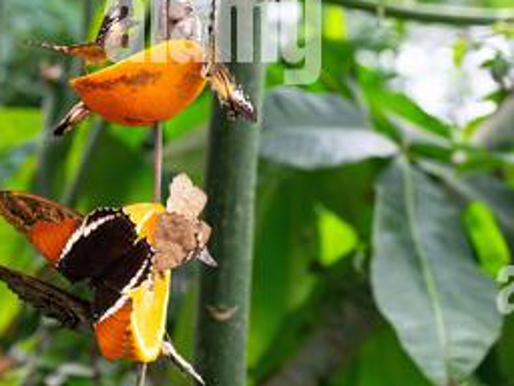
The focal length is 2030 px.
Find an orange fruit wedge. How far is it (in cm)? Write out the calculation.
Position in the image: (141, 306)
Opposite edges: (131, 358), (155, 204)
Apparent span = √((155 - 131)² + (358 - 204)²) = 156 px
Actual span ≈ 7.0 cm
Depth = focal length × actual span / apparent span = 2030 × 7.0 / 156 = 91.1 cm
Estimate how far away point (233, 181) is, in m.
1.460
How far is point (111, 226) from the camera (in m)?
0.923
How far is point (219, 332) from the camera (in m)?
1.452
